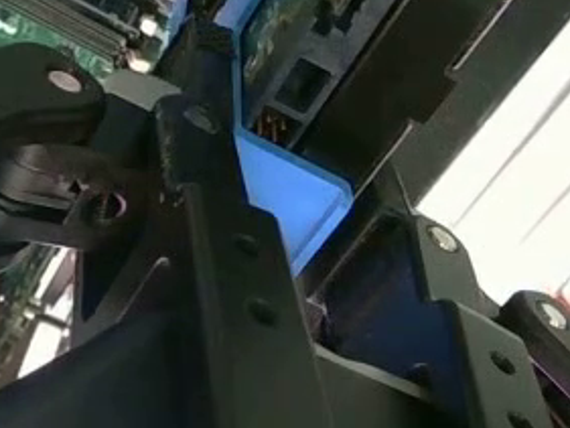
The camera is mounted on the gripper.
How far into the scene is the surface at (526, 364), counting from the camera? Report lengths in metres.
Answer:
Maybe 0.100 m.
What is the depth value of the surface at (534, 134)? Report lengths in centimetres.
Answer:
44.7 cm from the camera.
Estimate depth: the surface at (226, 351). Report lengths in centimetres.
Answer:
Close to 7.6 cm.
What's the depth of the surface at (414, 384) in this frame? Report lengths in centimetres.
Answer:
Looks like 10.0 cm.
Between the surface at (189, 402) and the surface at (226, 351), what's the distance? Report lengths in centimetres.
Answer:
roughly 0.6 cm
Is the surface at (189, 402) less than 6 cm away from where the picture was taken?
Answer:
no
